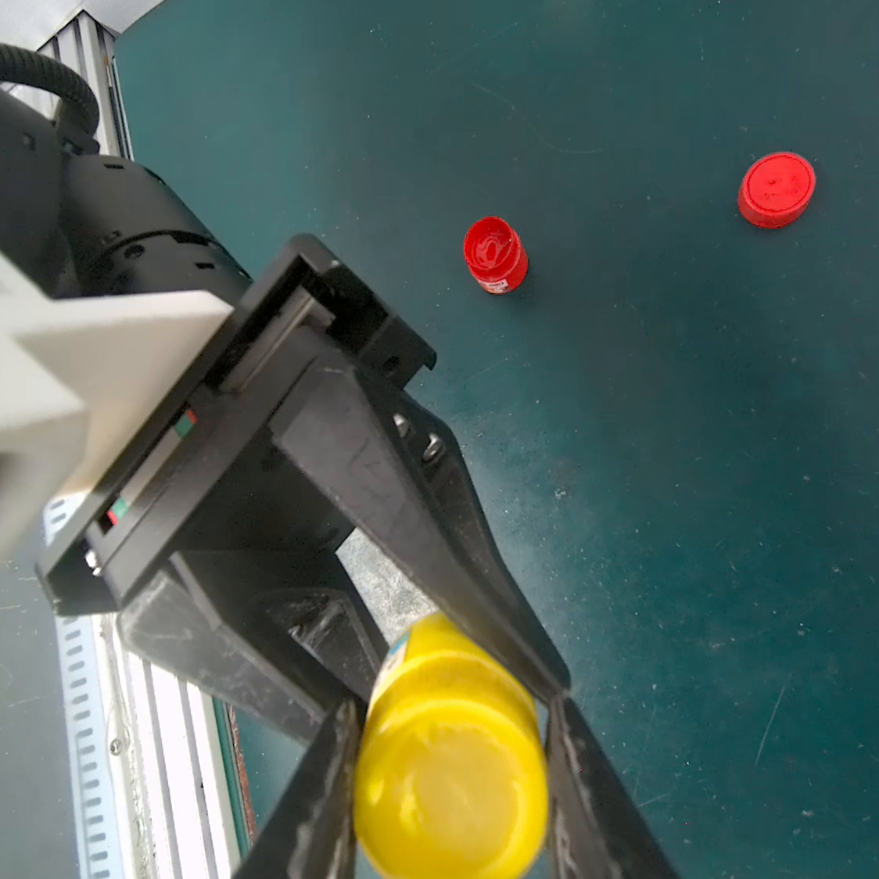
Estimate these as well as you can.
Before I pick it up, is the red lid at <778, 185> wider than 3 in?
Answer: no
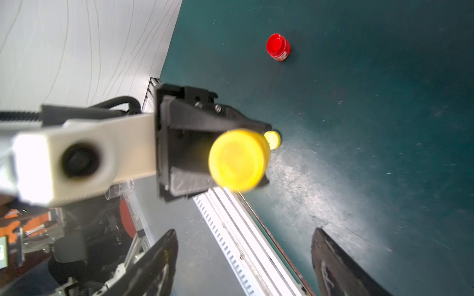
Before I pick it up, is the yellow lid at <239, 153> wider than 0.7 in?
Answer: yes
